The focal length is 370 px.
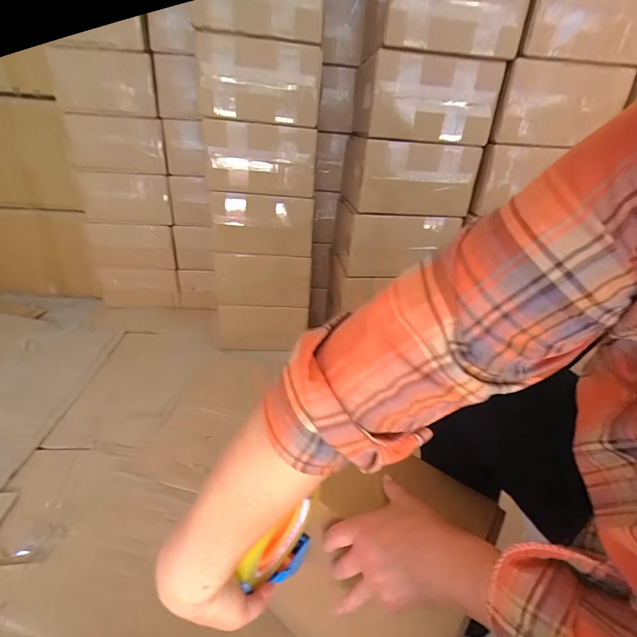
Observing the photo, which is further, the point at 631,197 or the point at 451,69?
the point at 451,69

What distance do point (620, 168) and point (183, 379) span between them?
3.175 ft

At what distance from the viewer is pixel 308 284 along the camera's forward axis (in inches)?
41.41

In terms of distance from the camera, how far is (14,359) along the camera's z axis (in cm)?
100.6

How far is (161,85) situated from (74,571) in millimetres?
1206

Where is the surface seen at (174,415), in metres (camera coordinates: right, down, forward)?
(-0.332, 0.224, 0.857)

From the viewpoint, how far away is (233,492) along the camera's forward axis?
0.803 feet

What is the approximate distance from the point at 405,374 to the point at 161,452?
0.72 meters

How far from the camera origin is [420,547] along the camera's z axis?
0.32 meters

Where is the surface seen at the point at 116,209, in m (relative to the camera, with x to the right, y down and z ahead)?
(-0.629, -0.339, 1.153)

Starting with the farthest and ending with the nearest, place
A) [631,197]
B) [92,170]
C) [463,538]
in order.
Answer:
1. [92,170]
2. [463,538]
3. [631,197]

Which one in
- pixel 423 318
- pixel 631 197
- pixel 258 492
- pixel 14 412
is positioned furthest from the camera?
pixel 14 412

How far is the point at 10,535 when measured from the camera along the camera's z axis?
61.7 centimetres

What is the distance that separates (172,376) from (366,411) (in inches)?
34.03

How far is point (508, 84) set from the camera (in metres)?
0.78

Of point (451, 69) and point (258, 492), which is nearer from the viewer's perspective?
point (258, 492)

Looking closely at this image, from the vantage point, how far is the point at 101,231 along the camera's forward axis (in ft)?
3.88

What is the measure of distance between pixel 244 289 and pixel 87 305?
0.68 metres

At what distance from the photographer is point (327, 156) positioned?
3.459 feet

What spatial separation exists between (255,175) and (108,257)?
64.9 centimetres

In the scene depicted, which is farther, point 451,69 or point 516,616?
point 451,69

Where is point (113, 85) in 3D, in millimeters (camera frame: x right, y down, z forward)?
(-570, -649, 1033)

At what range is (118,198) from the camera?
113.9 cm
